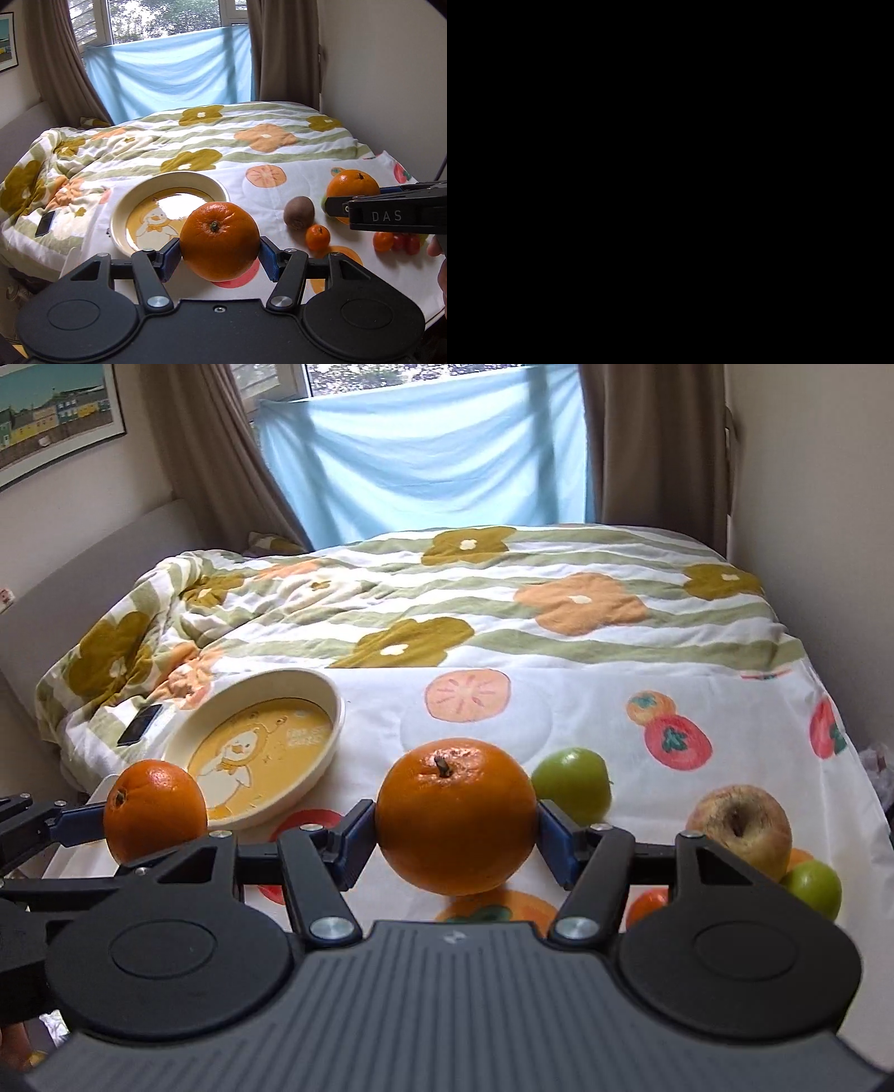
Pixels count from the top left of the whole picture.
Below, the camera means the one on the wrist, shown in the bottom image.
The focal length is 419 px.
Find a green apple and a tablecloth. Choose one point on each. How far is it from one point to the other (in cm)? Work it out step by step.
Green apple: pixel (570, 784), depth ≈ 24.4 cm
Tablecloth: pixel (558, 712), depth ≈ 35.5 cm
Offset across the image ≈ 4.8 cm
Depth offset = 35.5 - 24.4 = 11.1 cm
Distance = √(offset across the image² + depth offset²) = √(4.8² + 11.1²) = 12.1 cm
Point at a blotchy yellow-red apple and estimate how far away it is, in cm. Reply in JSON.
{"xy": [740, 823], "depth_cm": 18.5}
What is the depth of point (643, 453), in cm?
109.6
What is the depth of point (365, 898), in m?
0.248
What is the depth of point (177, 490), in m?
1.366
